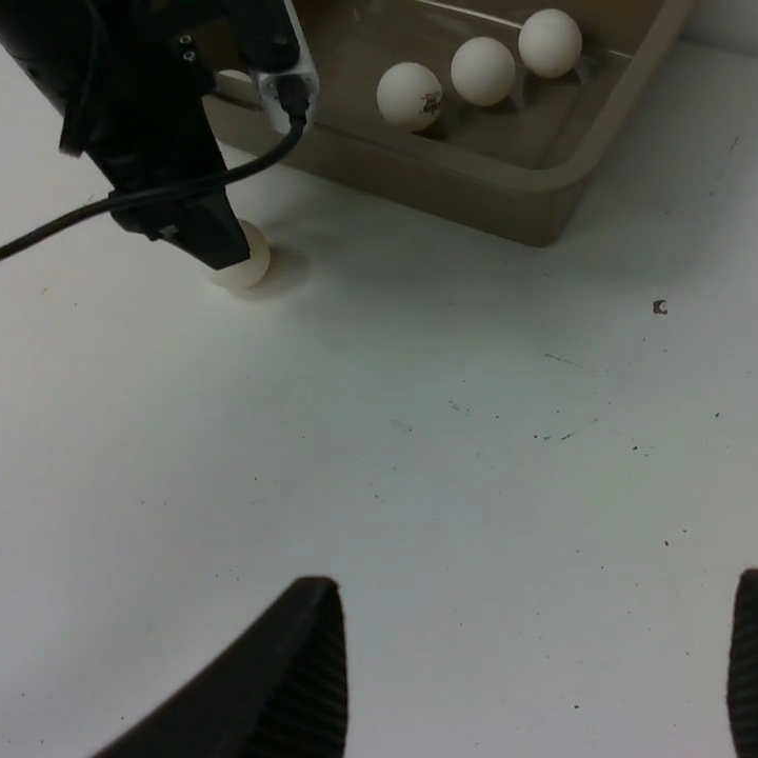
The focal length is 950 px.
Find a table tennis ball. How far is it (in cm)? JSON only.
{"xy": [410, 93], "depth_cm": 57.7}
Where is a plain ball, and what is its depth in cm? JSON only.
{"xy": [484, 61], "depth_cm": 58.2}
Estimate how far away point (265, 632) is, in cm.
9.9
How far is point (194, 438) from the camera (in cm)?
50.7
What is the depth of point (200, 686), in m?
0.089
